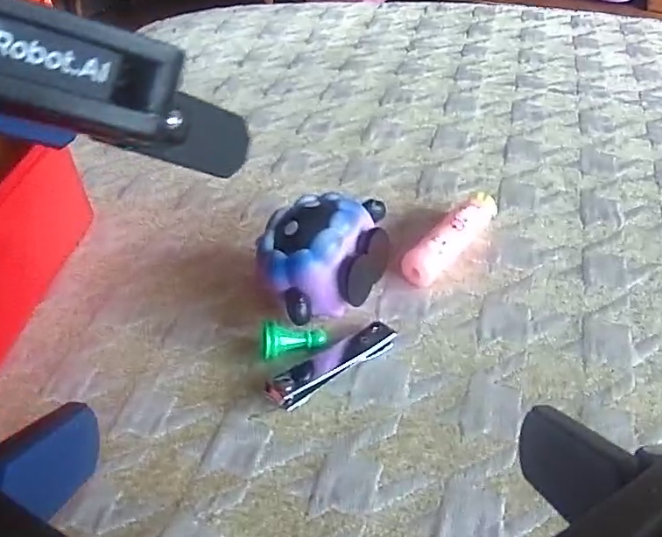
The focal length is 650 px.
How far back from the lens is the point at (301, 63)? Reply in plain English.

The z-distance from the camera to the point at (301, 63) is 49.1 centimeters.

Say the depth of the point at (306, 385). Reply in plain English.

The distance from the camera to the point at (306, 385) is 23.9 centimeters.

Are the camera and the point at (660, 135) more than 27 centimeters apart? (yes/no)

yes

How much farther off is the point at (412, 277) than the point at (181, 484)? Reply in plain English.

The additional distance from the camera to the point at (412, 277), beyond the point at (181, 484), is 6.2 centimeters.

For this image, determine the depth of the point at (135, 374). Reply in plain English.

The picture puts the point at (135, 374) at a depth of 26.5 centimeters.

